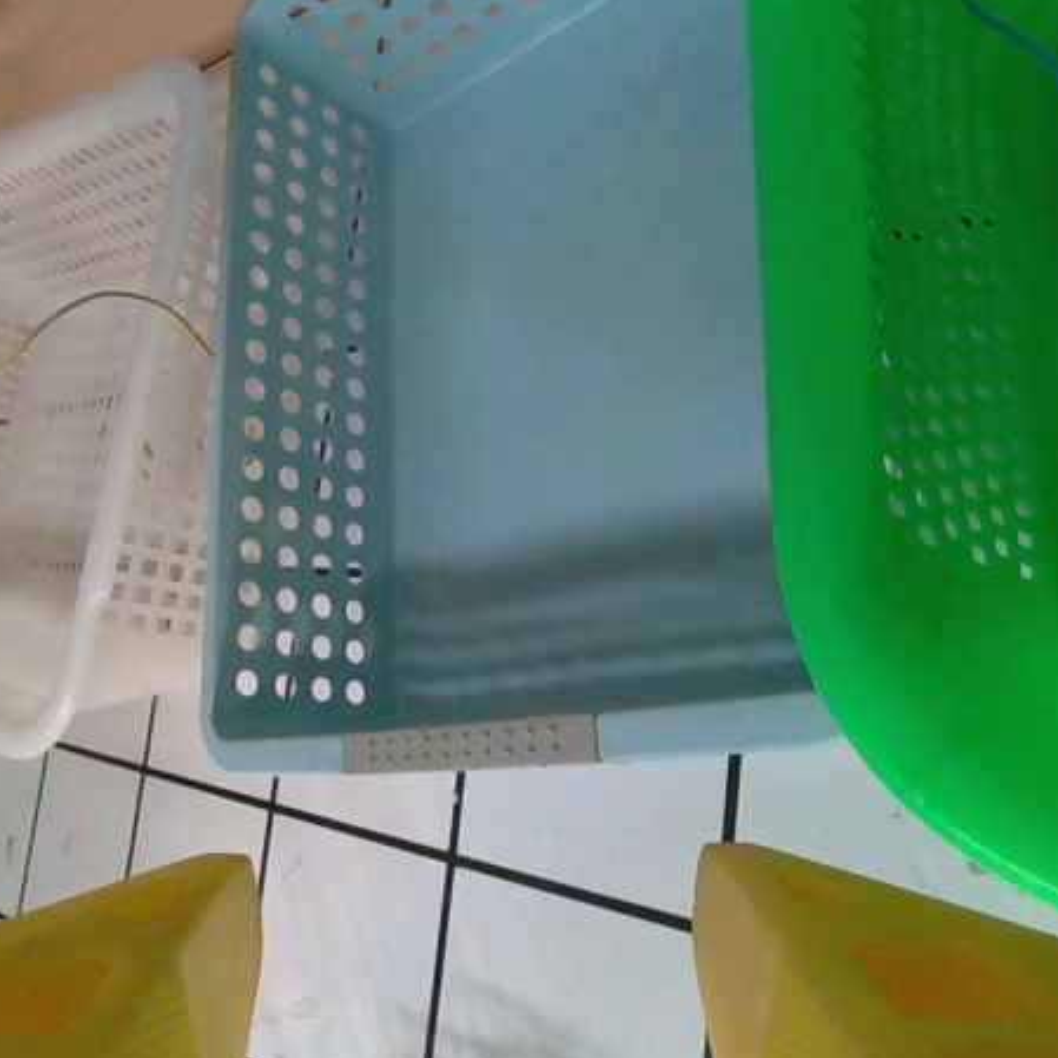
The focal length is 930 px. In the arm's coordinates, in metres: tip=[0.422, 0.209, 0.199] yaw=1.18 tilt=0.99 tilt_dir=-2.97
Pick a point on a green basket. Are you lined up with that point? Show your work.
Green basket: at (922, 451)
Where the gripper would land if it went straight down: (946, 869)
Gap right in the picture ~ 0.027 m (measured in the arm's xy plane; from this camera angle, the point appears left of the landing spot)
Gap up in the picture ~ 0.078 m
Picture right, in the arm's axes = (cos(yaw), sin(yaw)) = (cos(1.18), sin(1.18)) = (0.381, 0.925)
Picture up, in the arm's axes = (-sin(yaw), cos(yaw)) = (-0.925, 0.381)
Move = gap right * picture right + gap up * picture up = 0.027 * (0.381, 0.925) + 0.078 * (-0.925, 0.381) = (-0.062, 0.055) m
New position = tip + move = (0.422, 0.209) + (-0.062, 0.055) = (0.360, 0.264) m
Length of the move = sqrt((-0.062)**2 + 0.055**2) = 0.083 m
Lined up (within 0.02 m)? 0.083 >= 0.02, so no
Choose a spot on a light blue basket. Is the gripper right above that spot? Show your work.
Light blue basket: at (524, 333)
Where the gripper would land if it went straight down: (946, 869)
Gap right in the picture ~ -0.107 m
Gap up in the picture ~ 0.189 m
Picture right, in the arm's axes = (cos(yaw), sin(yaw)) = (cos(1.18), sin(1.18)) = (0.381, 0.925)
Picture up, in the arm's axes = (-sin(yaw), cos(yaw)) = (-0.925, 0.381)
Move = gap right * picture right + gap up * picture up = -0.107 * (0.381, 0.925) + 0.189 * (-0.925, 0.381) = (-0.216, -0.027) m
New position = tip + move = (0.422, 0.209) + (-0.216, -0.027) = (0.206, 0.182) m
Length of the move = sqrt((-0.216)**2 + (-0.027)**2) = 0.218 m
Lined up (within 0.02 m)? 0.218 >= 0.02, so no
